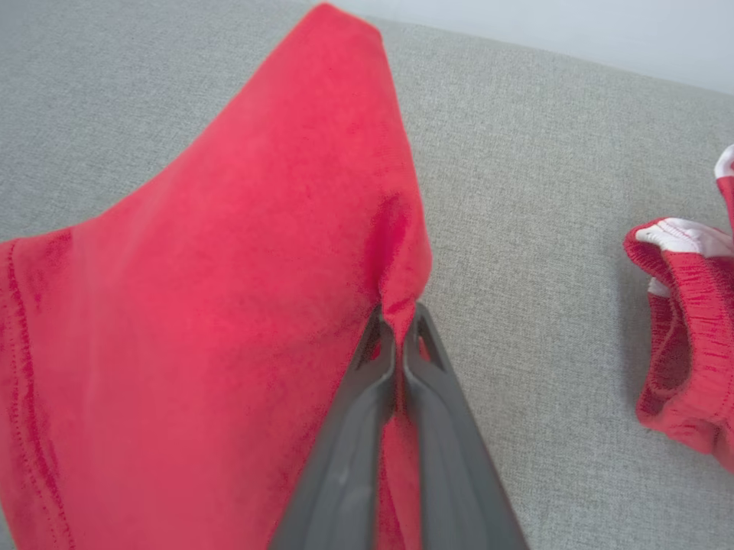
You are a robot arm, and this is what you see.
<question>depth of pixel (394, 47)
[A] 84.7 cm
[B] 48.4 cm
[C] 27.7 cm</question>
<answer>[C] 27.7 cm</answer>
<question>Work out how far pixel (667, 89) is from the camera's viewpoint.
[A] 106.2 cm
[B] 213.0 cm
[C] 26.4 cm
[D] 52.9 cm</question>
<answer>[C] 26.4 cm</answer>
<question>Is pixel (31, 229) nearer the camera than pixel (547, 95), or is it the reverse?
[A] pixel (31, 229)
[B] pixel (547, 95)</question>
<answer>[A] pixel (31, 229)</answer>
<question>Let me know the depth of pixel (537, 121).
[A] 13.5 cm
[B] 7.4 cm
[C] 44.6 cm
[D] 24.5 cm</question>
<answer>[D] 24.5 cm</answer>
